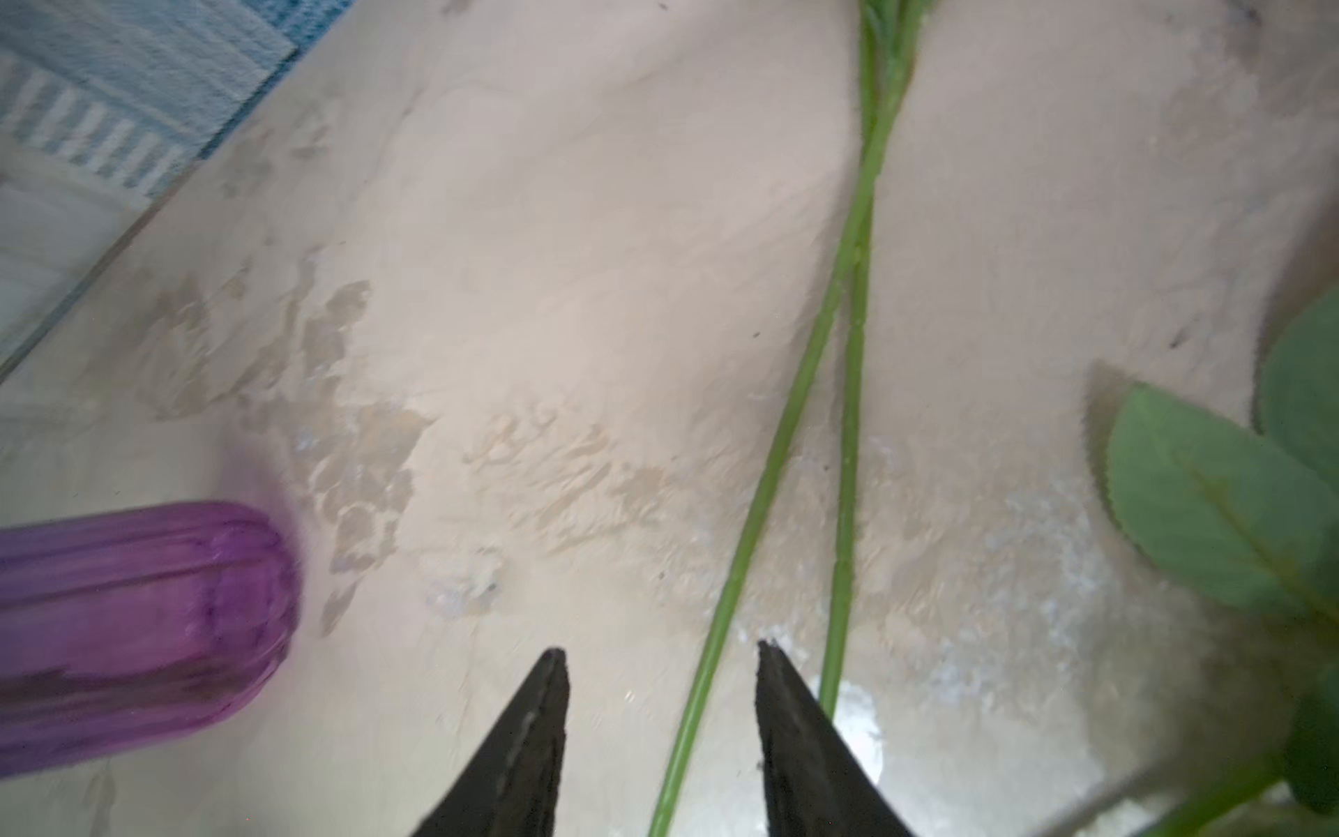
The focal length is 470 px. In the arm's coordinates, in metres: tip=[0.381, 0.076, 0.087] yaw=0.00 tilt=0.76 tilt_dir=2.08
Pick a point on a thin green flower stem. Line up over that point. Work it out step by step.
Thin green flower stem: at (872, 161)
Where the gripper would land: (744, 612)
Error right in the picture ~ 0.050 m
Error up in the picture ~ 0.137 m
Picture right, in the arm's axes = (cos(yaw), sin(yaw)) = (cos(0.00), sin(0.00)) = (1.000, 0.000)
Picture up, in the arm's axes = (-sin(yaw), cos(yaw)) = (0.000, 1.000)
Move = error right * picture right + error up * picture up = 0.050 * (1.000, 0.000) + 0.137 * (0.000, 1.000) = (0.050, 0.137) m
New position = tip + move = (0.381, 0.076) + (0.050, 0.137) = (0.431, 0.213) m
Distance to move = sqrt(0.050**2 + 0.137**2) = 0.146 m
Lined up already (within 0.02 m)? 0.146 >= 0.02, so no
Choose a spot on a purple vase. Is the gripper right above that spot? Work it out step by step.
Purple vase: at (146, 600)
Where the gripper would land: (744, 612)
Error right in the picture ~ -0.242 m
Error up in the picture ~ -0.004 m
Picture right, in the arm's axes = (cos(yaw), sin(yaw)) = (cos(0.00), sin(0.00)) = (1.000, 0.000)
Picture up, in the arm's axes = (-sin(yaw), cos(yaw)) = (0.000, 1.000)
Move = error right * picture right + error up * picture up = -0.242 * (1.000, 0.000) + (-0.004) * (0.000, 1.000) = (-0.242, -0.004) m
New position = tip + move = (0.381, 0.076) + (-0.242, -0.004) = (0.139, 0.072) m
Distance to move = sqrt((-0.242)**2 + (-0.004)**2) = 0.242 m
Lined up (within 0.02 m)? 0.242 >= 0.02, so no
